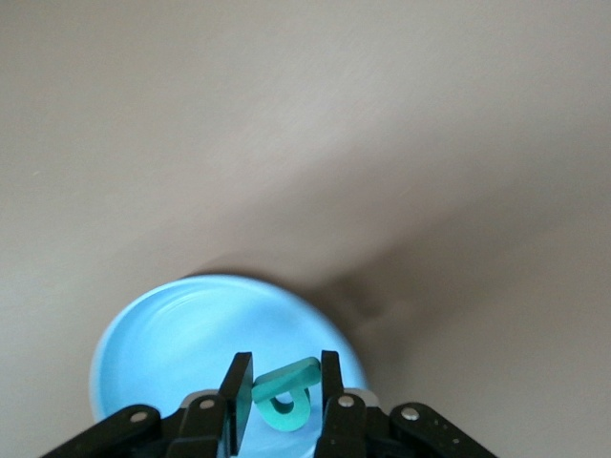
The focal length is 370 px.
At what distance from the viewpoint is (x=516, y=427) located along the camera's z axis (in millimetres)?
267

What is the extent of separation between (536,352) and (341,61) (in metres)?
0.234

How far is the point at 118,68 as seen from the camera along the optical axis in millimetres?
240

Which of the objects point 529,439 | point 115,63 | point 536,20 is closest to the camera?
point 536,20

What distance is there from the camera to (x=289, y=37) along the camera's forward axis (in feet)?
0.740

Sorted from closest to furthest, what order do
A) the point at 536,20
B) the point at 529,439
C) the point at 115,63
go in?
1. the point at 536,20
2. the point at 115,63
3. the point at 529,439

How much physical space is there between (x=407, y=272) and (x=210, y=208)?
0.462ft

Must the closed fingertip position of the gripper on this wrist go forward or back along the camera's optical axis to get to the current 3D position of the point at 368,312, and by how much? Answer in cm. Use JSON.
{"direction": "forward", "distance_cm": 9.4}

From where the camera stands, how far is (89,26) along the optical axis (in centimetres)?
23.6

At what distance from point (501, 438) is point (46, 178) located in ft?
1.249

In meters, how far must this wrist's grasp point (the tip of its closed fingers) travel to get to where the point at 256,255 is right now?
0.108

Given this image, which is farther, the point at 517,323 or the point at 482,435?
the point at 482,435

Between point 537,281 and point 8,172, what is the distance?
1.235 feet

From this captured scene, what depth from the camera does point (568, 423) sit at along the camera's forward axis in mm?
262

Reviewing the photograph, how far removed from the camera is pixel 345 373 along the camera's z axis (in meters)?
0.245

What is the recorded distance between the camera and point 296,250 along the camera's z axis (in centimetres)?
25.4

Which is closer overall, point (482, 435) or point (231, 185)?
point (231, 185)

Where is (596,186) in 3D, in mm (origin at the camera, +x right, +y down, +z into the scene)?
(177, -29, 226)

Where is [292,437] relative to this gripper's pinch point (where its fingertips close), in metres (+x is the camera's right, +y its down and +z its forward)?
(-0.002, 0.093, 0.114)

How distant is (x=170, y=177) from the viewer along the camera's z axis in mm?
253

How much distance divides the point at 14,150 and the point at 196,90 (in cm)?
14.2

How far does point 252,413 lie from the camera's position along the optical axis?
0.280 m

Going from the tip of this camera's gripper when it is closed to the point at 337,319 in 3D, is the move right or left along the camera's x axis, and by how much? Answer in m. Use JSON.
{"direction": "right", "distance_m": 0.031}

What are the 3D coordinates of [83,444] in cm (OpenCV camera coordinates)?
(-5.9, 5.6, 9.6)

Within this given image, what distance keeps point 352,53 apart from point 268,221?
0.118m

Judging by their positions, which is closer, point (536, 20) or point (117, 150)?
point (536, 20)

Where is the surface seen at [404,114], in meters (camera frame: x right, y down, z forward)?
(0.059, -0.073, 0.228)
